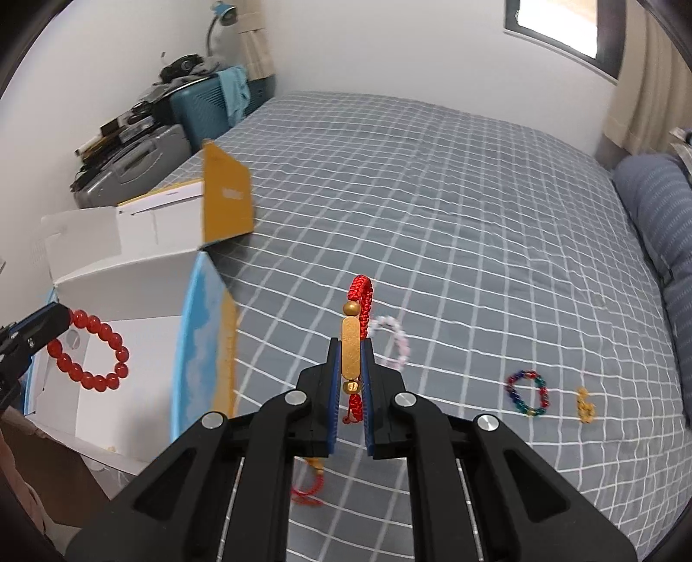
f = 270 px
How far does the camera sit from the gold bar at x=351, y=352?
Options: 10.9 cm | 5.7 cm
10.9 cm
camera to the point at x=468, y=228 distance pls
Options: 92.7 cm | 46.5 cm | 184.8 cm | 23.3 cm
46.5 cm
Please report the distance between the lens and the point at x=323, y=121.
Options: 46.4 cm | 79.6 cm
79.6 cm
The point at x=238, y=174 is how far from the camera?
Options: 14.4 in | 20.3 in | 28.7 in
14.4 in
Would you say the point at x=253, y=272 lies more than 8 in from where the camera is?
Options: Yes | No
Yes
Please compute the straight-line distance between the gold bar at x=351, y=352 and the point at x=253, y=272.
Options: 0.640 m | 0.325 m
0.325 m
